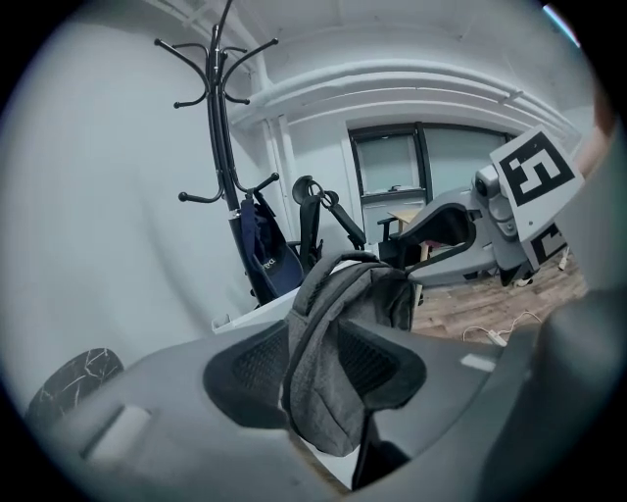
How far is the spot at pixel (238, 249) from where the picture was taken in metres?

Around 0.40 m.

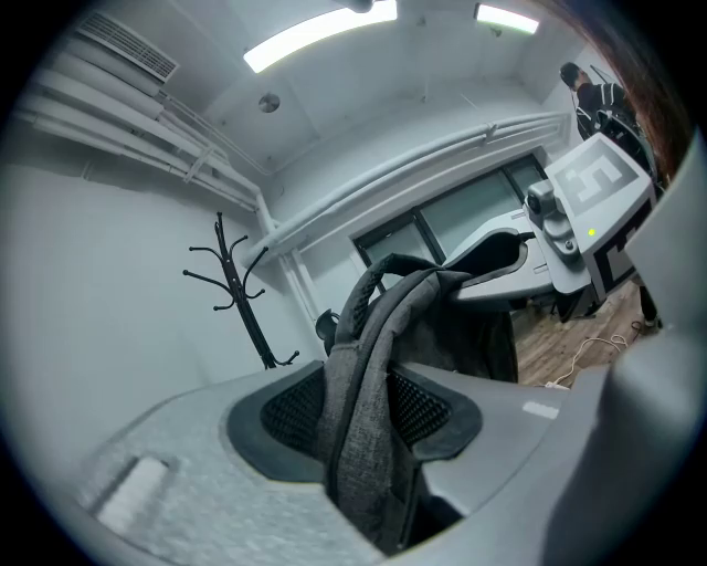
How far is the spot at pixel (472, 293) from where the picture was taken in metres?

Around 0.12 m.

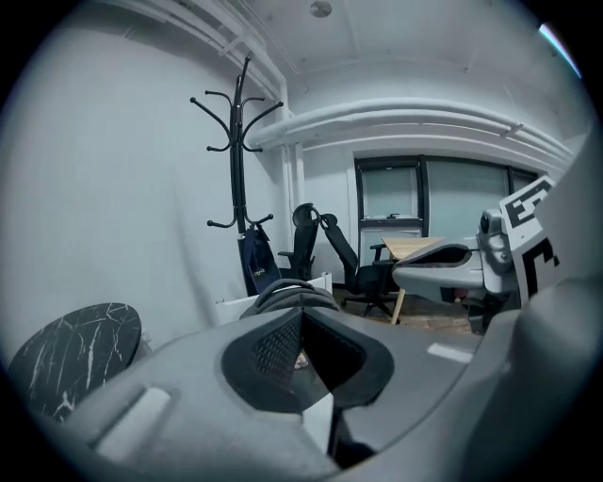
How far is the spot at pixel (304, 152) from where the picture was taken in metres?

Around 1.82 m.

